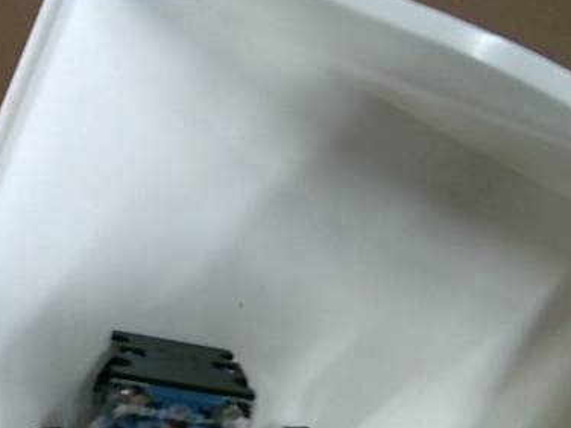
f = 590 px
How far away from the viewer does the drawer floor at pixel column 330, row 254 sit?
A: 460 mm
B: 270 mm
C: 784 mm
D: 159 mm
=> D
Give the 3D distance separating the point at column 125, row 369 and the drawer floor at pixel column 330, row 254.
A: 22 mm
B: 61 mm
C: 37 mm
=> B
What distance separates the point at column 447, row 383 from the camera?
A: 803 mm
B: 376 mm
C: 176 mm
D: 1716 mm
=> C
